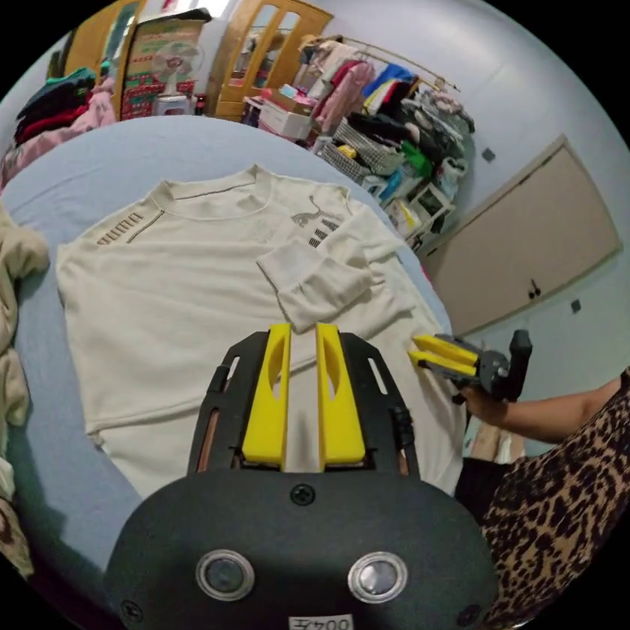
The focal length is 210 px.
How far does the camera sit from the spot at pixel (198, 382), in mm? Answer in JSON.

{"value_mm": 197}

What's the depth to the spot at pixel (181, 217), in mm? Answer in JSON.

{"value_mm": 270}

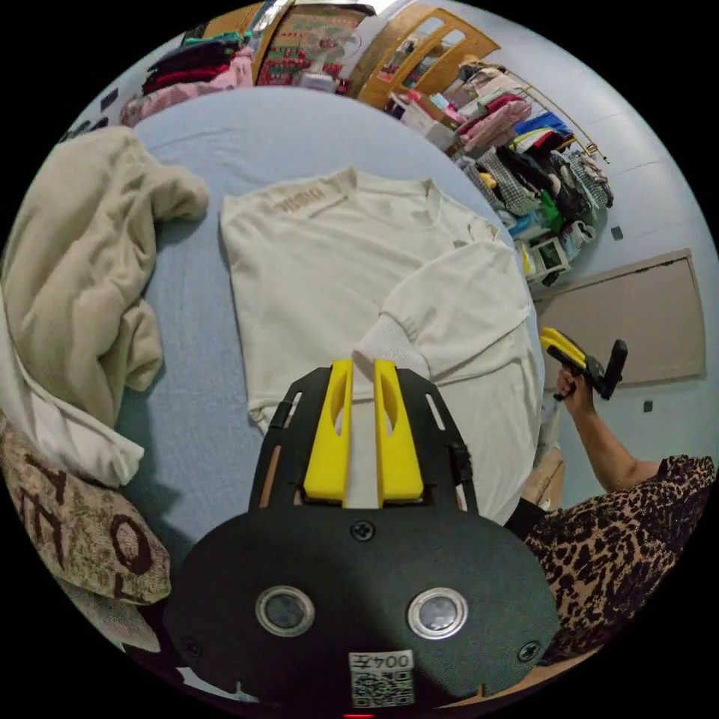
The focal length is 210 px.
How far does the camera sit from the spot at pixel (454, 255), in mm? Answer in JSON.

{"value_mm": 349}

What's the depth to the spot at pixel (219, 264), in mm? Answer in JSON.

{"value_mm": 193}

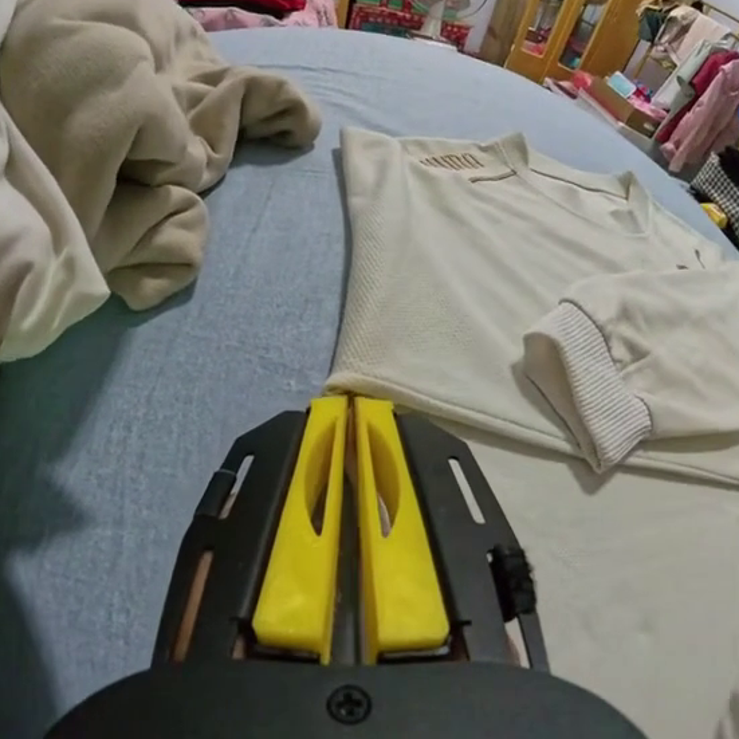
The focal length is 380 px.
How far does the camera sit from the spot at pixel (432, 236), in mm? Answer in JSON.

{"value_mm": 252}

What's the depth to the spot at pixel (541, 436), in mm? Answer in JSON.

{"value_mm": 195}

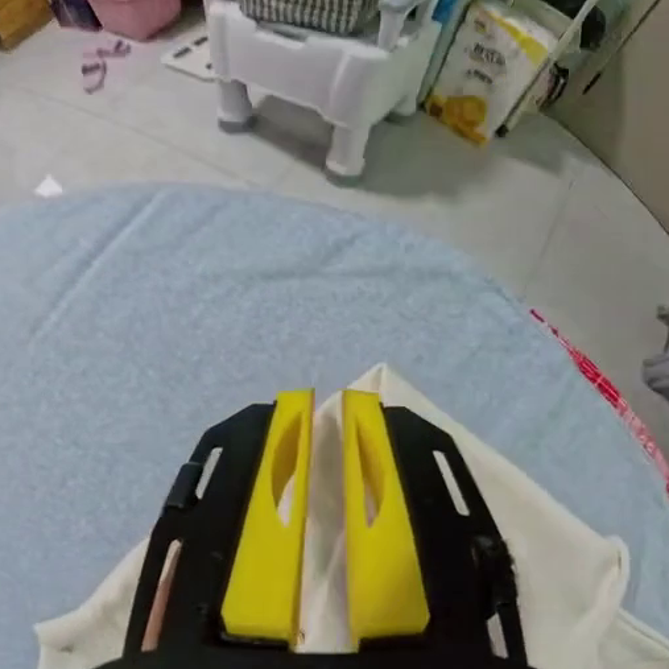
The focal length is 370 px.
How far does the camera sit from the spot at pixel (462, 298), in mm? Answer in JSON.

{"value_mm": 246}

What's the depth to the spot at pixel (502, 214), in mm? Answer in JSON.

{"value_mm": 1289}

